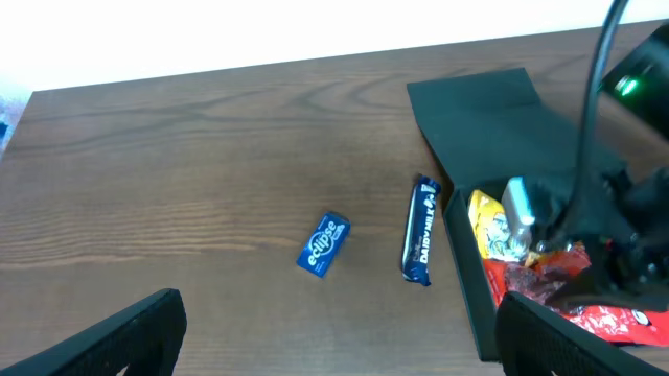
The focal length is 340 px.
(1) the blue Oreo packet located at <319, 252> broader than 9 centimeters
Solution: Nope.
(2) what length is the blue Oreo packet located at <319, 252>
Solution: 8.0 centimeters.
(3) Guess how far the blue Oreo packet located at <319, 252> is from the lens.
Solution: I'd estimate 43.0 centimeters.
